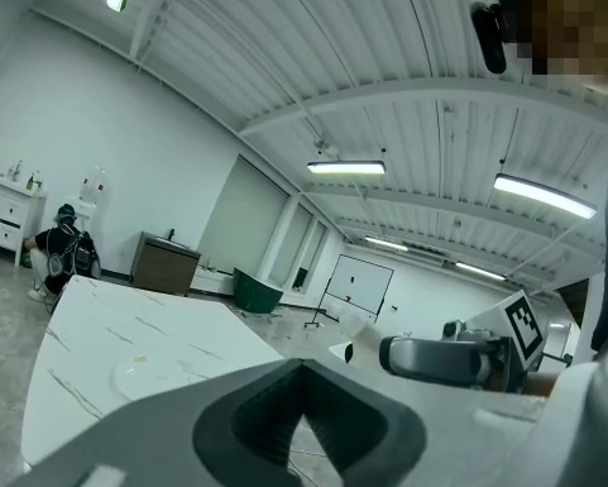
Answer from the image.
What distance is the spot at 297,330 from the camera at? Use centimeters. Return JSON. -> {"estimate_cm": 339}
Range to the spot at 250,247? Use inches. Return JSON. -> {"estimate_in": 150}
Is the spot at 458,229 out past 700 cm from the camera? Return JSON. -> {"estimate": false}
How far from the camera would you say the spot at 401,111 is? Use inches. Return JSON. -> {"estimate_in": 66}
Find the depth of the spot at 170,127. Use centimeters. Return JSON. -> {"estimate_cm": 220}
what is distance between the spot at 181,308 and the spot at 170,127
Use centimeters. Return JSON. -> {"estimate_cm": 284}
